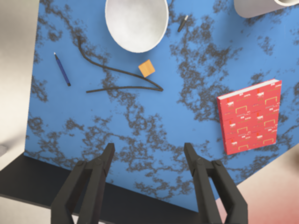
Operator: Describe the move, relative to the hand, that would put the fingertips at the cube. Tell me briefly.
Robot: Reaching the cube means the fingers travel 6 millimeters left, 33 millimeters up and 252 millimeters forward.
Operator: Tell me which way, left or right, the TCP should go for the pen. Tell me briefly.
Robot: Measured against the claw, the pen lies left.
Operator: I need to know whether the book is less than 200 millimeters from the hand's fingertips. (yes/no)
Robot: No.
